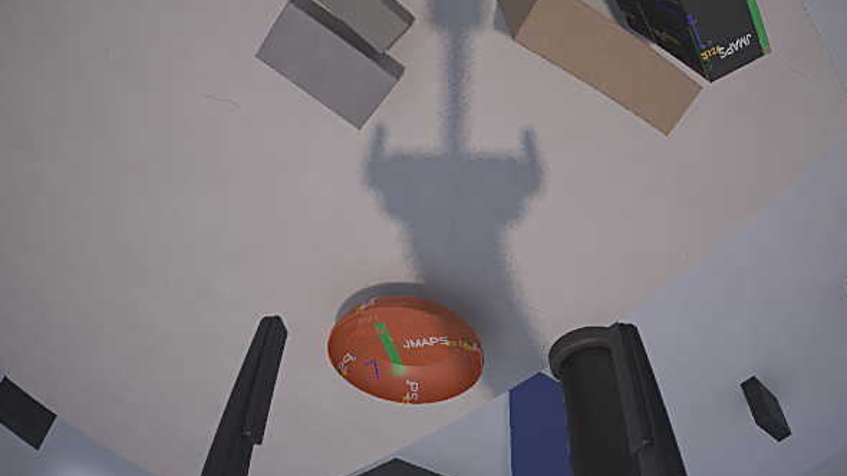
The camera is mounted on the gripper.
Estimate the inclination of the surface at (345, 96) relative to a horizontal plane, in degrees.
0°

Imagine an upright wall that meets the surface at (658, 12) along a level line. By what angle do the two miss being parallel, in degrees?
0°

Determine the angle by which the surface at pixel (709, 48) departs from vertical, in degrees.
89°

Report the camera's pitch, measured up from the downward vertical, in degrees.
37°

